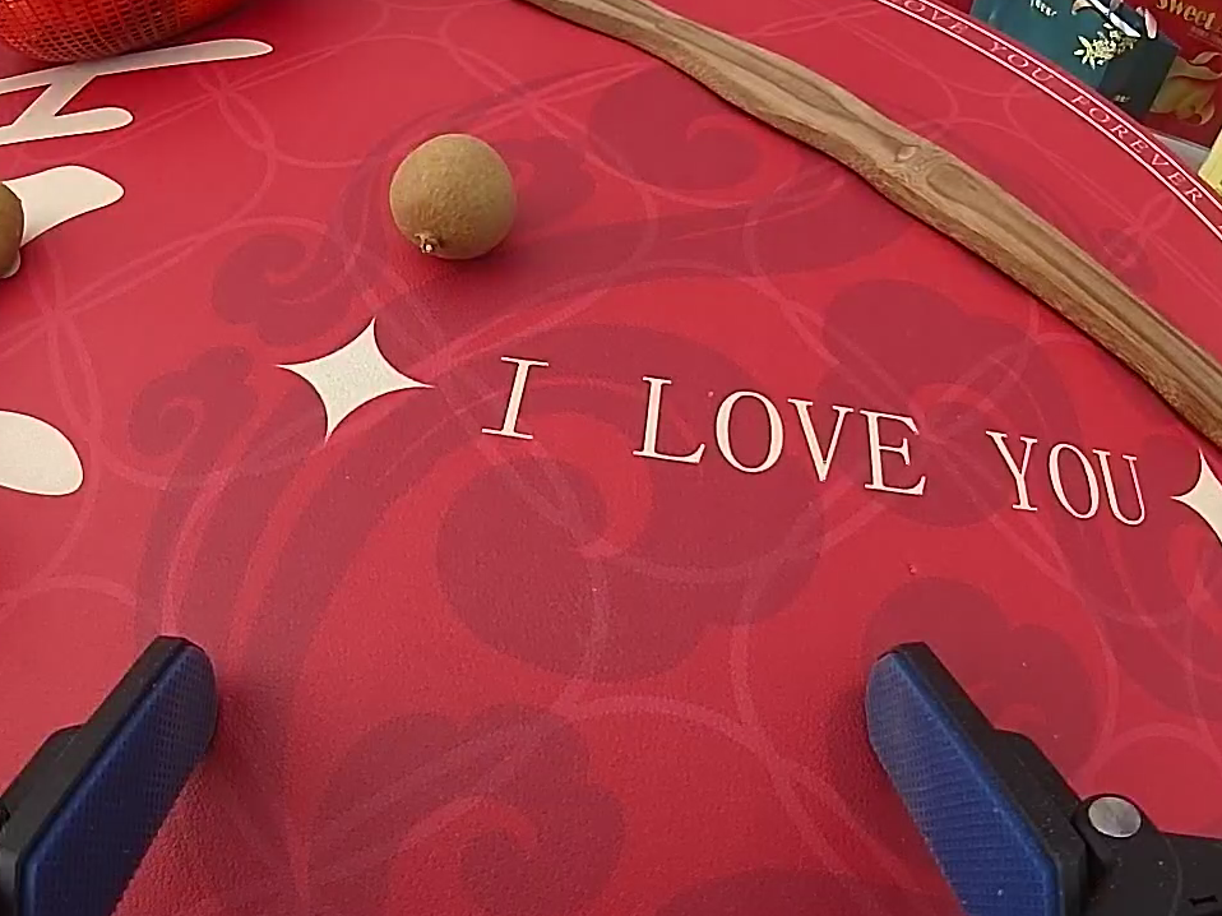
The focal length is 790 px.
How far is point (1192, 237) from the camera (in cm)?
18.7
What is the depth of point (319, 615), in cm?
12.0
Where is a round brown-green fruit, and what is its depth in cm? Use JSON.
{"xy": [453, 195], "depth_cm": 15.0}
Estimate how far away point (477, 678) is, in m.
0.114
